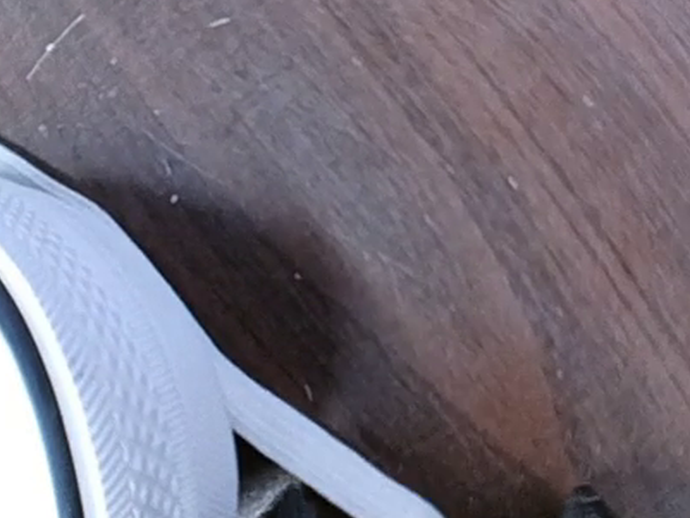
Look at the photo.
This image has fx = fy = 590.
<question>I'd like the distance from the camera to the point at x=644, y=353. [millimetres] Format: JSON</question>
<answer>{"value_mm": 90}</answer>
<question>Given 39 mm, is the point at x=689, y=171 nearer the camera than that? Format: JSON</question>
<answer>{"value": false}</answer>
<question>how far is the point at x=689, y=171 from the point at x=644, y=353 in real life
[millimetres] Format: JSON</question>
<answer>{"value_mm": 33}</answer>
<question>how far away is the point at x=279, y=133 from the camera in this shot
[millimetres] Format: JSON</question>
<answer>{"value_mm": 101}</answer>
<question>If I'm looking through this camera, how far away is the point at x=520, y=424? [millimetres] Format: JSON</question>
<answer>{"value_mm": 94}</answer>
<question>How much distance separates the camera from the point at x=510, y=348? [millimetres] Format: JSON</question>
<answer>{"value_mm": 95}</answer>
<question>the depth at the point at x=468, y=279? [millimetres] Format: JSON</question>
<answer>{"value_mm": 95}</answer>
